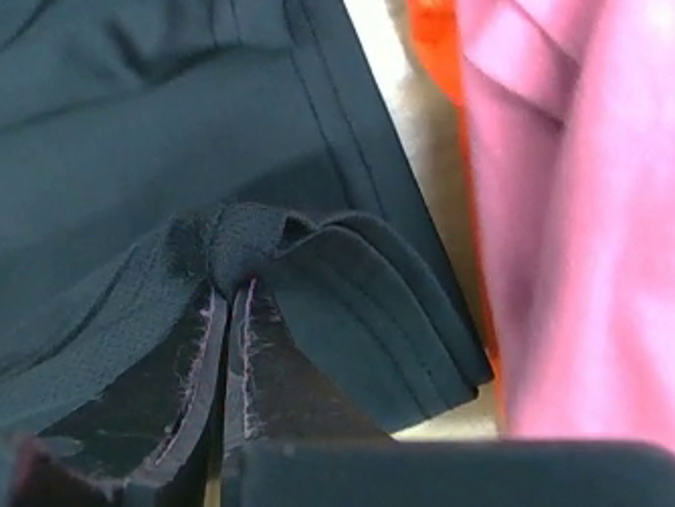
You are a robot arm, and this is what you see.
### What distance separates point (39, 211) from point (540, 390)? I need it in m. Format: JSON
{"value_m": 0.127}

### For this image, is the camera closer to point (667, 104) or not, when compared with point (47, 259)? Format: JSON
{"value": true}

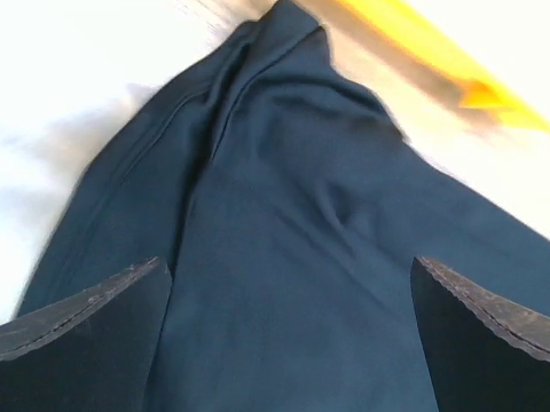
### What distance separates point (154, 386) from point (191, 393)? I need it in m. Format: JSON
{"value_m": 0.019}

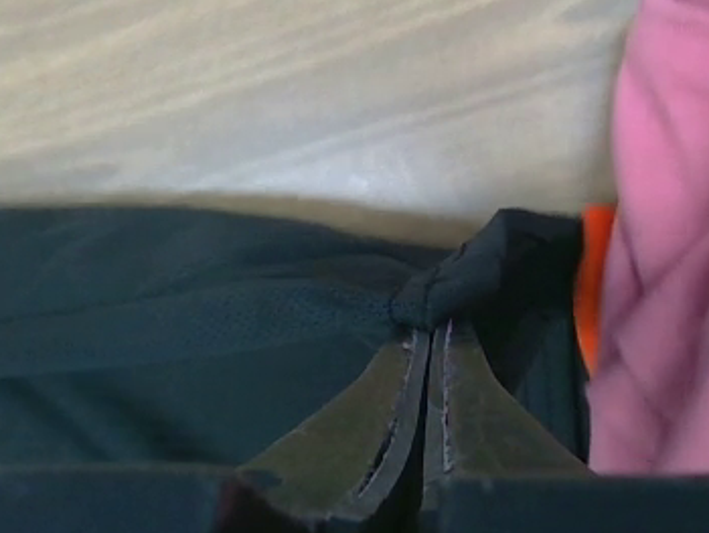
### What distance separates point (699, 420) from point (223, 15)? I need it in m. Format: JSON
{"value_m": 0.182}

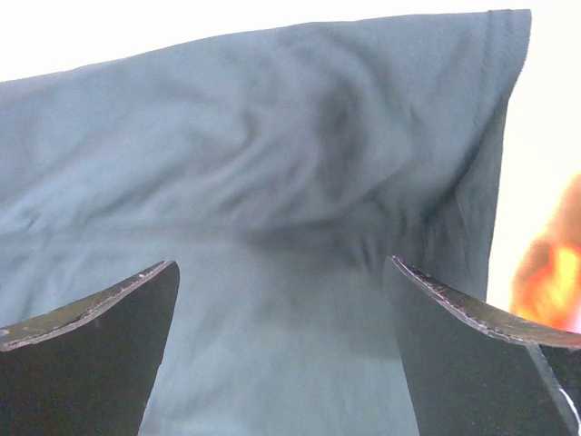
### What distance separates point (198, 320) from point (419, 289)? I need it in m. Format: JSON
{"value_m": 0.151}

